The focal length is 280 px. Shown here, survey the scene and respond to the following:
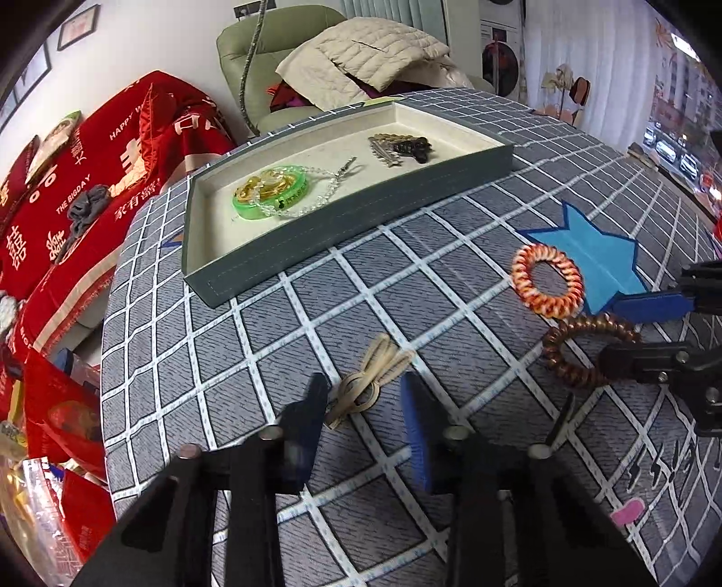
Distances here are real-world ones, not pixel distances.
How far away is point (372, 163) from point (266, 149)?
144 mm

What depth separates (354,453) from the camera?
11.4 cm

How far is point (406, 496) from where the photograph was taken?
0.099 m

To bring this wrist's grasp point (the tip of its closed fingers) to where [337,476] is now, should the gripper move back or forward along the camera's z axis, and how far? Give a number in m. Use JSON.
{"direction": "back", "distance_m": 0.022}

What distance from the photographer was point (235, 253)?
0.156m

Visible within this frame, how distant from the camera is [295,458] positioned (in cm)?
6.9

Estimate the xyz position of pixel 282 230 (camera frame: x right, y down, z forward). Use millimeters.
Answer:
(-50, -49, 161)

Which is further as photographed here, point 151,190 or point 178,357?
point 151,190

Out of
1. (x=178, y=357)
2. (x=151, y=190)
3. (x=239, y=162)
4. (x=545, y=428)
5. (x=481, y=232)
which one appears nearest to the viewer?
(x=545, y=428)

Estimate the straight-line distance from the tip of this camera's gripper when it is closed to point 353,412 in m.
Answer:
0.016

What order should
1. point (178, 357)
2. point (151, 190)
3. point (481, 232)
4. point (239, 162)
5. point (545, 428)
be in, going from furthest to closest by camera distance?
1. point (151, 190)
2. point (239, 162)
3. point (481, 232)
4. point (178, 357)
5. point (545, 428)

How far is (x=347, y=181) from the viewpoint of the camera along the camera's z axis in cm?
23.9

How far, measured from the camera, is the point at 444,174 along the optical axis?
187 millimetres

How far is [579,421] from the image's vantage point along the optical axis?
0.099 metres

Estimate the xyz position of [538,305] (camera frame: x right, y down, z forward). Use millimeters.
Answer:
(96, -2, 132)

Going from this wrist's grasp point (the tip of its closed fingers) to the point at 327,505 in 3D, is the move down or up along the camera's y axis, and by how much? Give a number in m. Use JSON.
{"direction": "down", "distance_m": 0.052}

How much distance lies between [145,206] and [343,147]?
35.3cm

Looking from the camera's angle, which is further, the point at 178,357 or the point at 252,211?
the point at 252,211

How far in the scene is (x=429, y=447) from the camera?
2.84 inches

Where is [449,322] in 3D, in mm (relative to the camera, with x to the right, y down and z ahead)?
(46, 7, 145)

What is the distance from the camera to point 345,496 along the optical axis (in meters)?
0.103

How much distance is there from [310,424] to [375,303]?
3.51 inches

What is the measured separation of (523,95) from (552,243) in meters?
2.625

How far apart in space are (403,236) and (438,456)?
0.150 meters

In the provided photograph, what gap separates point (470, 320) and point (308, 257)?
0.115 metres

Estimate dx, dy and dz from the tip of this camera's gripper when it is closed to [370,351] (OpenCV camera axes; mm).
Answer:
(4, -13, 12)
